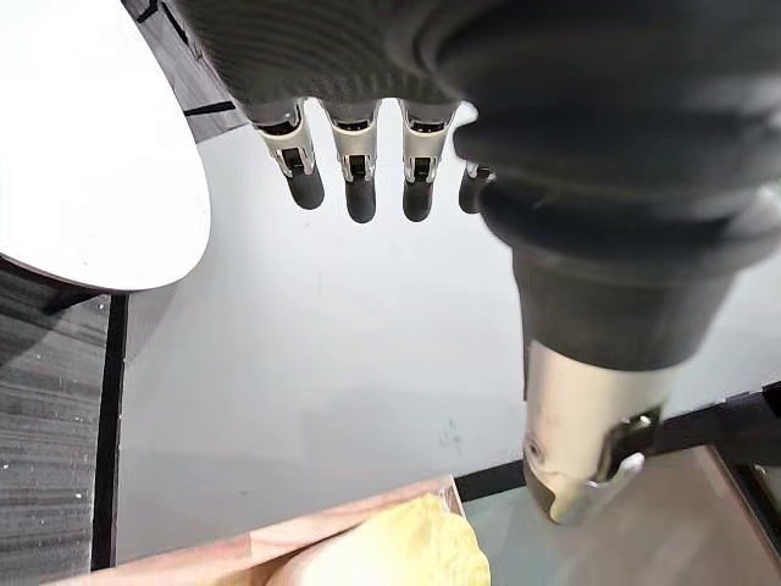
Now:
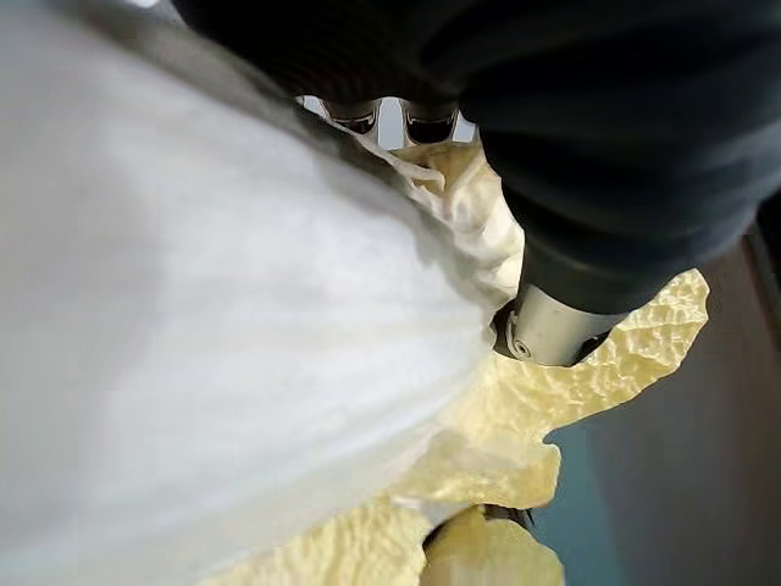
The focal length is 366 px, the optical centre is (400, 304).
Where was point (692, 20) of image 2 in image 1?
on the gripper
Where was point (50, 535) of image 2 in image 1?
out of view
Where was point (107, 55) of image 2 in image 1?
out of view
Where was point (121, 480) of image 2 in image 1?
out of view
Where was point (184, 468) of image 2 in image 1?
out of view
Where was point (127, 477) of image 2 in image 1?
out of view
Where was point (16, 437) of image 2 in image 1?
out of view
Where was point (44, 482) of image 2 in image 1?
out of view
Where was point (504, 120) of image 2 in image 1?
on the gripper
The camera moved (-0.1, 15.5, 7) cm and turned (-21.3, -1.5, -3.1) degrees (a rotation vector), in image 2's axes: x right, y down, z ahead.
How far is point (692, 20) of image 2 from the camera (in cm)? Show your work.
Same point in image 1: it moves with the camera, so can't triangulate
Depth by eye ≈ 4.4 cm
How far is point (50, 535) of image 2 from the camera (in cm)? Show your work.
Same point in image 1: out of view, so can't triangulate
Depth by eye ≈ 7.7 cm
